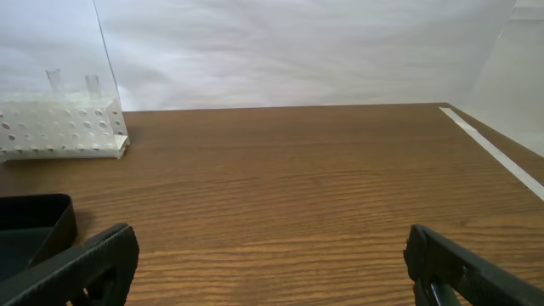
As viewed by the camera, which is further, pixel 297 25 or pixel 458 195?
pixel 297 25

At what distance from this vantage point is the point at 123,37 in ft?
1.70

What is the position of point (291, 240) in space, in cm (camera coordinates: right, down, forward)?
(2.3, 9.7, 31.7)

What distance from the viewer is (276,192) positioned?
38.8cm

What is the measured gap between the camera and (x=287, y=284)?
0.27m

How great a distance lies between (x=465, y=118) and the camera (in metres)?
0.63

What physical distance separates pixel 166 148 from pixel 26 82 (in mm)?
328

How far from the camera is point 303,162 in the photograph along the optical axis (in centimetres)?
45.5

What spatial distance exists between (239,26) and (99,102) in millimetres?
288

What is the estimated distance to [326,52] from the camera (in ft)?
1.94

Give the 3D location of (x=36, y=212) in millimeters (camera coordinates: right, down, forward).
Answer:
(-259, 62, 303)

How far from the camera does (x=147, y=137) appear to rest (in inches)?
19.89

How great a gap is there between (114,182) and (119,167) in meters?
0.04

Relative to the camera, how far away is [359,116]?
618 mm

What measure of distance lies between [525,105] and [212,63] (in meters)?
0.66

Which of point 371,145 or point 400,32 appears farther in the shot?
point 400,32

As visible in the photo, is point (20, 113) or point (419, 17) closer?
point (20, 113)
